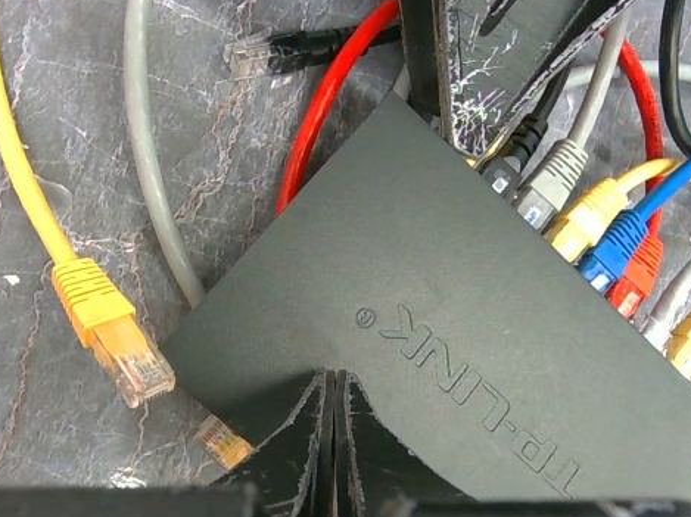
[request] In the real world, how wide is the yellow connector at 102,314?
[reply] Approximately 1.4 centimeters
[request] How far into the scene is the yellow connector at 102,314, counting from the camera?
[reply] Approximately 14.1 centimeters
